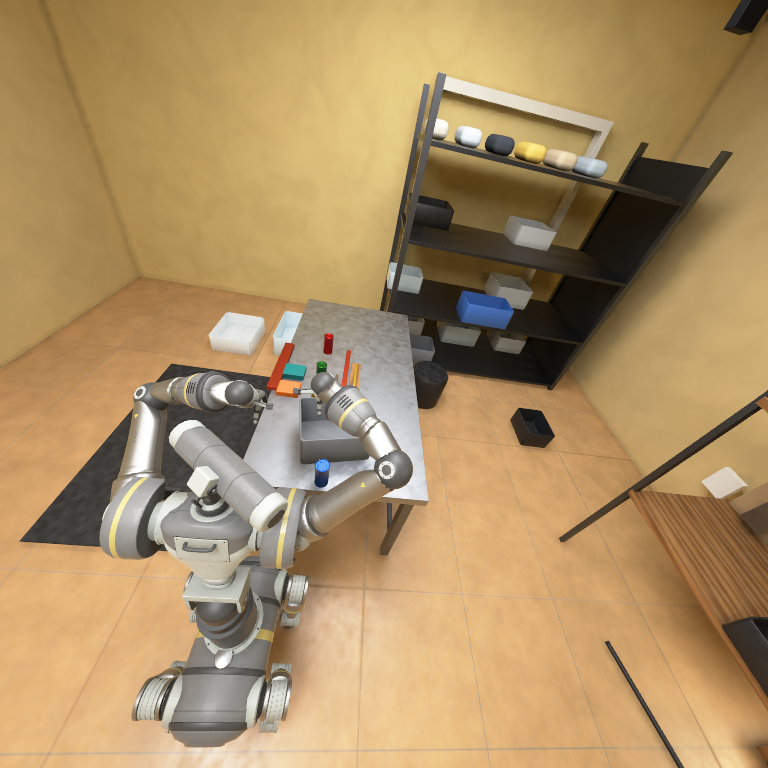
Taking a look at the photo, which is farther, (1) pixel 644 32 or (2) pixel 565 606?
(1) pixel 644 32

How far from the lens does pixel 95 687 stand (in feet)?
4.282

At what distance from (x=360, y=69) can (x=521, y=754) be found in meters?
4.634

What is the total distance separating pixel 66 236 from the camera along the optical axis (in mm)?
2789

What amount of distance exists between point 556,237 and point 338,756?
14.780ft

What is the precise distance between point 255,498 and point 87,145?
4.208 metres

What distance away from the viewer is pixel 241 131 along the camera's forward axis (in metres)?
2.851

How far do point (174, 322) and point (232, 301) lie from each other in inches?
28.63

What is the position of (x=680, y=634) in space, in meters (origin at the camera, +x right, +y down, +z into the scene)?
(1.859, 1.571, 1.890)

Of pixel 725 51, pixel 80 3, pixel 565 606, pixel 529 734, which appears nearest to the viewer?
pixel 529 734

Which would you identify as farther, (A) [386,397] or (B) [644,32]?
(B) [644,32]

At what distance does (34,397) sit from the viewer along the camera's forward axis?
2.273m

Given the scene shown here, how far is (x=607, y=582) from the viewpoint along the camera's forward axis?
204.5cm

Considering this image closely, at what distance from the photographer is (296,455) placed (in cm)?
141.4

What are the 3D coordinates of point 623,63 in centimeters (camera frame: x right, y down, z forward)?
(203.0, -271.6, 255.5)

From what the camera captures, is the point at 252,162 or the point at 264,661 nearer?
the point at 264,661

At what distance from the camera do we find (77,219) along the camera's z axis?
2.871m

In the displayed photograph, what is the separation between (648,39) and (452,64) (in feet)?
5.208

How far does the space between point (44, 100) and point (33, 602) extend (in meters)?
3.668

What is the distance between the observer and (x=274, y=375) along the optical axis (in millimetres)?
1740

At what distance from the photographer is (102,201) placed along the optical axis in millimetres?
3110

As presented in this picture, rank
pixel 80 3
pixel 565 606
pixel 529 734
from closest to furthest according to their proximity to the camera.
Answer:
1. pixel 529 734
2. pixel 565 606
3. pixel 80 3

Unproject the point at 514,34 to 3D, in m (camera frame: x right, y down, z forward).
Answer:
(1.060, -2.838, 2.447)
